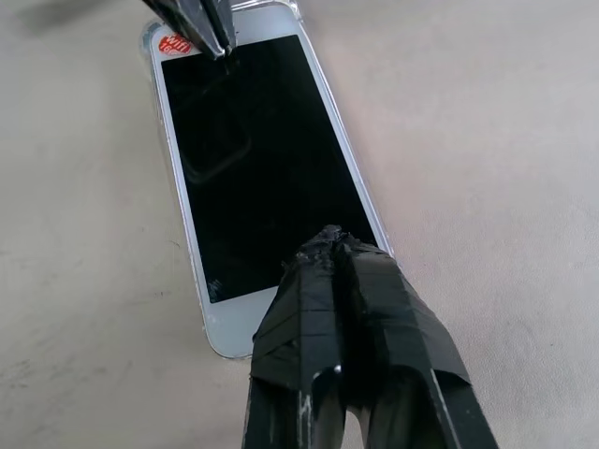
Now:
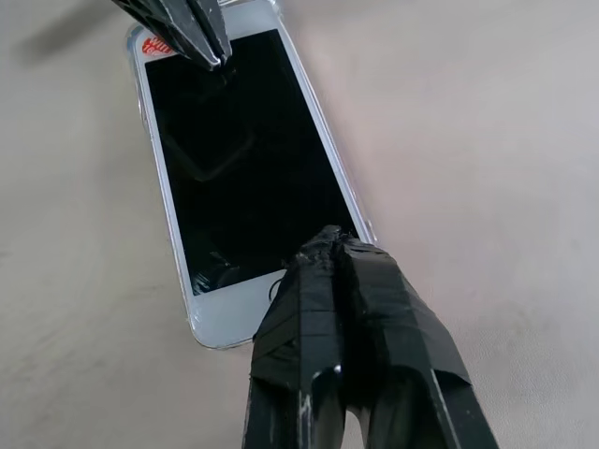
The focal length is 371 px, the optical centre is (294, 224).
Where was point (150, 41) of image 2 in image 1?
[167, 39]
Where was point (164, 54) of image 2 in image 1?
[181, 54]
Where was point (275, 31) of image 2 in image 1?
[295, 36]
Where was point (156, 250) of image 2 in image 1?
[167, 253]
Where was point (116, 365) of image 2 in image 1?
[120, 373]
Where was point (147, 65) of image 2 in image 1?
[163, 63]
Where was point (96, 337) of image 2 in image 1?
[100, 342]
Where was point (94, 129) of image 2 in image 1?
[103, 125]
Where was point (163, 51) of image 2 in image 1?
[180, 51]
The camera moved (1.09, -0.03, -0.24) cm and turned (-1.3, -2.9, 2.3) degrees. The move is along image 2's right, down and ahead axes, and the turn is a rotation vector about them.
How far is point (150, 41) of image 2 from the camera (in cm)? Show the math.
In image 1: (167, 39)
Lens distortion: small
With the camera's turn undone = (167, 39) rotated by (1.3, 2.9, -2.3) degrees = (179, 36)
Parallax in x = 179 - 150 = 29 px
Pixels from centre = 179 - 294 = -115 px
Depth = (focal length · move right - pixels from centre · move ahead) / parallax = (371 · 1.09 - (-115) · (-0.24)) / 29 = (404.39 - 27.6) / 29 = 376.79 / 29 = 13.0 cm
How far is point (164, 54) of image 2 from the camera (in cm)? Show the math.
In image 1: (181, 54)
Lens distortion: small
With the camera's turn undone = (181, 54) rotated by (1.3, 2.9, -2.3) degrees = (193, 51)
Parallax in x = 193 - 164 = 29 px
Pixels from centre = 193 - 294 = -101 px
Depth = (focal length · move right - pixels from centre · move ahead) / parallax = (371 · 1.09 - (-101) · (-0.24)) / 29 = (404.39 - 24.24) / 29 = 380.15 / 29 = 13.1 cm
